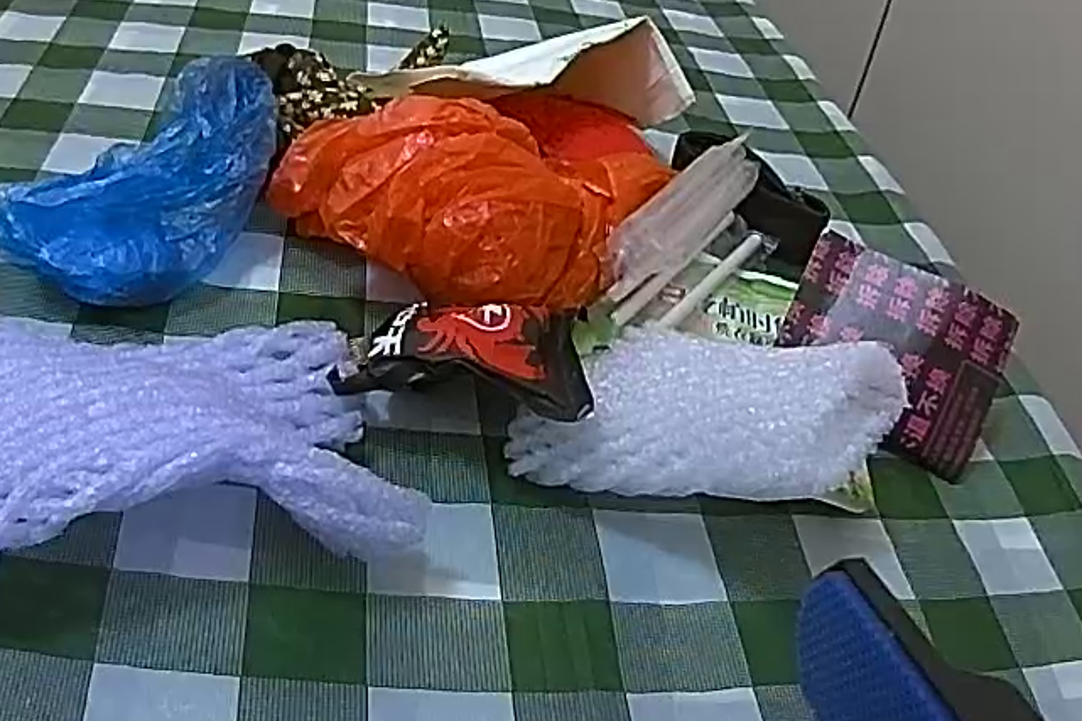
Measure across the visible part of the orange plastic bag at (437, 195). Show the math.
Actual size: about 10.5 cm
Edge pixels: (288, 151), (606, 246)
Size in pixels = sqrt((606 - 288)^2 + (246 - 151)^2) = 332 px
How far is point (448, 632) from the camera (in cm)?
23.2
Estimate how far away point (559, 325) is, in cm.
28.7
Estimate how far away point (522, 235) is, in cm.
29.3
